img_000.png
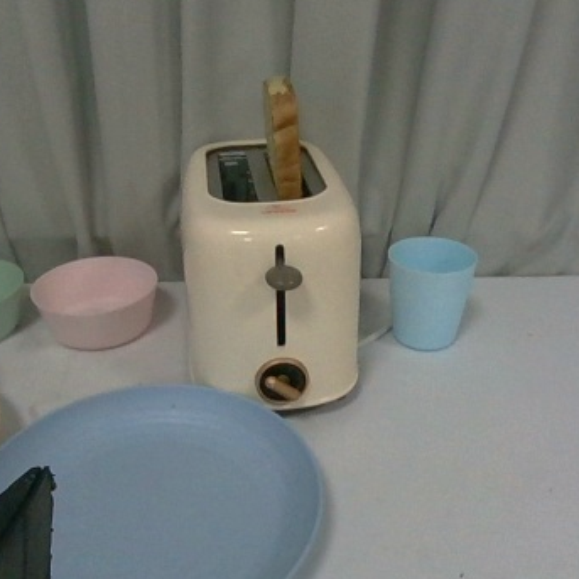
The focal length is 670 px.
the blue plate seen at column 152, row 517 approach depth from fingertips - 0.239 m
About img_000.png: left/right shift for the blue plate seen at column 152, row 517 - left 0.069 m
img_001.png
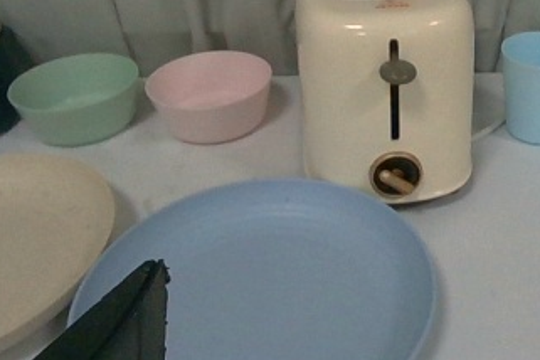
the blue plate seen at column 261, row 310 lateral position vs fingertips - left 0.073 m
